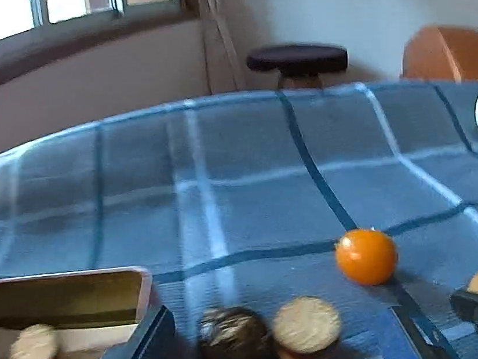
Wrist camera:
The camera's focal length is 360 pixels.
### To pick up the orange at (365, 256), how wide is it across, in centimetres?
I'd estimate 4.0 cm.

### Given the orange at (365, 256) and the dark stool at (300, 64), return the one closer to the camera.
the orange

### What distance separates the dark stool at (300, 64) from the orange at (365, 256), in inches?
It comes to 74.8 in.

